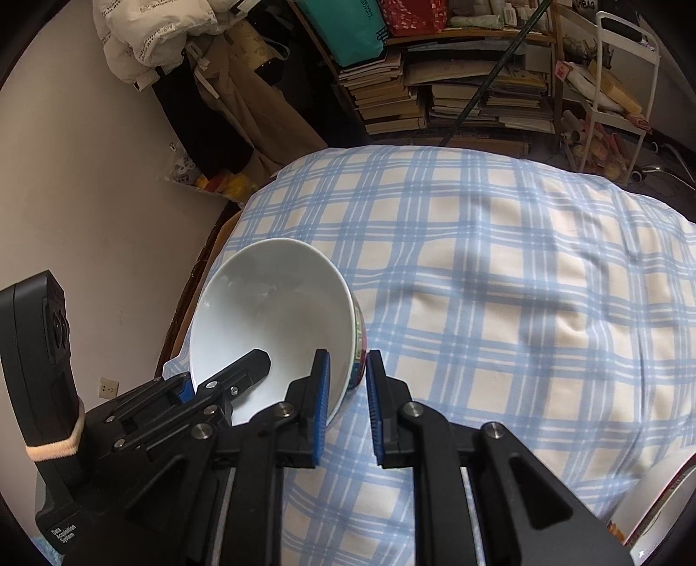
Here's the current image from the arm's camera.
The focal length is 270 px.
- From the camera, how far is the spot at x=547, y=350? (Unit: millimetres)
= 144
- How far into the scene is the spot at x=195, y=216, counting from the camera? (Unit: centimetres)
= 94.2
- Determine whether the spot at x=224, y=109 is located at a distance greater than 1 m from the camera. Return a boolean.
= false
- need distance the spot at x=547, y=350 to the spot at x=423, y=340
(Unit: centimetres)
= 9.4
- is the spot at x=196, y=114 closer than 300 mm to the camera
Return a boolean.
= false
